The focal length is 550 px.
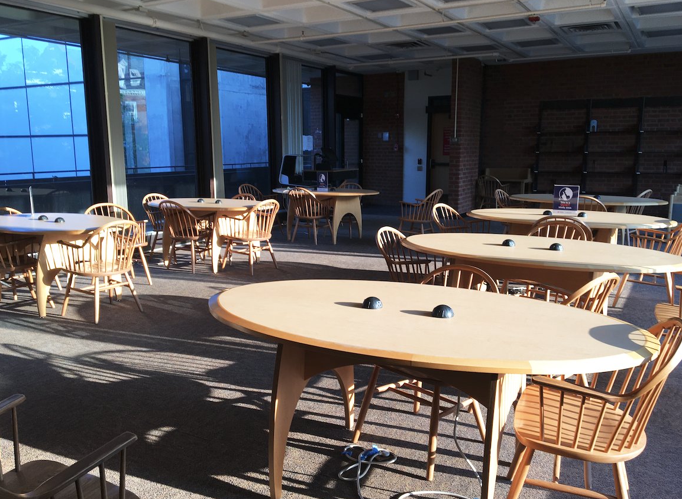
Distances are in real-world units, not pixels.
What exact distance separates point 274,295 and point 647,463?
1728 mm

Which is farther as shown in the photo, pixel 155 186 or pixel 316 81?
pixel 316 81

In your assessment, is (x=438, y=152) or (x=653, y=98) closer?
(x=653, y=98)

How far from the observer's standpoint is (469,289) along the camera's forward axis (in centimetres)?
246

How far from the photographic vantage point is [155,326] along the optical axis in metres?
4.14

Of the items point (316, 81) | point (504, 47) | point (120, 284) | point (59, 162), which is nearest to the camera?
point (120, 284)

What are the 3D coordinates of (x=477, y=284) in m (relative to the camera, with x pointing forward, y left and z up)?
(3.39, -0.84, -0.22)

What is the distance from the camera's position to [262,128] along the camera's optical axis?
31.4 feet

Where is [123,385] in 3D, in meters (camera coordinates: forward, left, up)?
(3.07, 1.22, -0.77)

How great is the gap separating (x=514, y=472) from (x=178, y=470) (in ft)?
4.38

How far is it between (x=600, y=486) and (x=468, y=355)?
42.0 inches

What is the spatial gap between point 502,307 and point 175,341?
2.51m

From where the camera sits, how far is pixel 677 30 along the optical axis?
8204mm

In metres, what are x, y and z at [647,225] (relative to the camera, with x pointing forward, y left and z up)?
(4.32, -2.42, 0.19)

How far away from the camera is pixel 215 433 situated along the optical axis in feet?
8.37

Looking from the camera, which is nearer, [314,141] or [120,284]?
[120,284]

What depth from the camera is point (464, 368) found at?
1504mm

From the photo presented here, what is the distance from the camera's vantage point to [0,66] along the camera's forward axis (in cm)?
572

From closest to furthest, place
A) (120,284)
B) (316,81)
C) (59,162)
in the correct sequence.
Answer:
1. (120,284)
2. (59,162)
3. (316,81)

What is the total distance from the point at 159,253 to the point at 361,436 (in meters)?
5.47

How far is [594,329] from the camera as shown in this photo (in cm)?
183

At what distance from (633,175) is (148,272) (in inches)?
352

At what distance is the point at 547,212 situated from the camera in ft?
16.2
